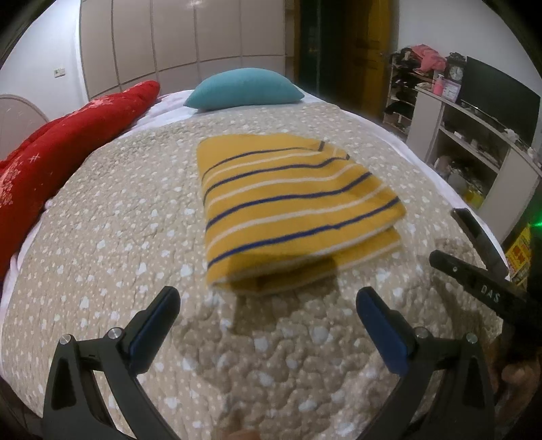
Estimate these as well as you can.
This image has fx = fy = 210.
The folded yellow garment near (295,210) is at a depth of 17.1 centimetres.
The point at (388,292) is at a depth of 17.2 centimetres.
The beige dotted bedspread near (119,237) is at a depth of 23.6 centimetres.
The teal pillow near (244,89) is at a depth of 57.3 centimetres.
The point at (253,116) is at a depth of 52.1 centimetres.
The point at (213,118) is at a depth of 51.7 centimetres.
